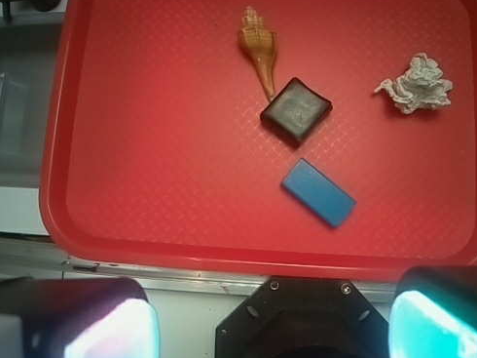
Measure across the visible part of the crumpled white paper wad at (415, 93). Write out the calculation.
True size ≈ 5.2 cm
Opposite edges: (397, 108), (442, 71)
Apparent size = sqrt((442 - 397)^2 + (108 - 71)^2) = 58 px
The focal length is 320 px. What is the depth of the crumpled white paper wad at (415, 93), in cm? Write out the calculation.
Distance = focal length * true size / apparent size = 320 * 5.2 / 58 = 28.7 cm
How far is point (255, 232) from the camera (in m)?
0.293
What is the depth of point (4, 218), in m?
0.307
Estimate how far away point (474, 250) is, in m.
0.279
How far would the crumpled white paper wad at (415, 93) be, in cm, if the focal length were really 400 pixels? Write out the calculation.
Distance = focal length * true size / apparent size = 400 * 5.2 / 58 = 35.9 cm
